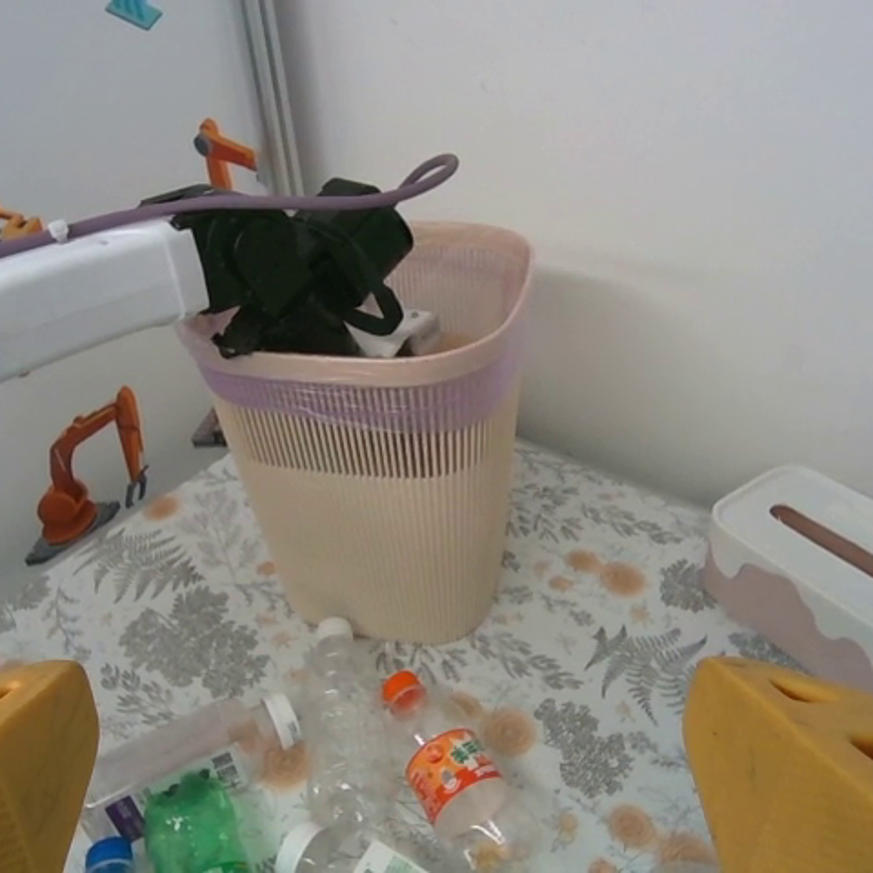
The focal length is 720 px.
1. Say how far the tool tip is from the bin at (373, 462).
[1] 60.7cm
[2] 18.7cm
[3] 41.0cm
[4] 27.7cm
3
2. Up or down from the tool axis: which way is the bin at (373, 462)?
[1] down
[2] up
1
